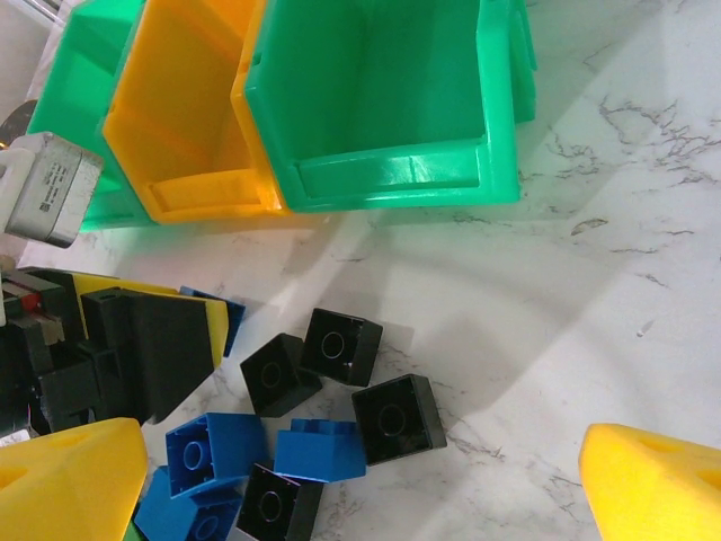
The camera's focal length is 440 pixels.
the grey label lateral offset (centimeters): 13 left
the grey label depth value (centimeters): 18
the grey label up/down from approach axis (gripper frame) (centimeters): 3 up
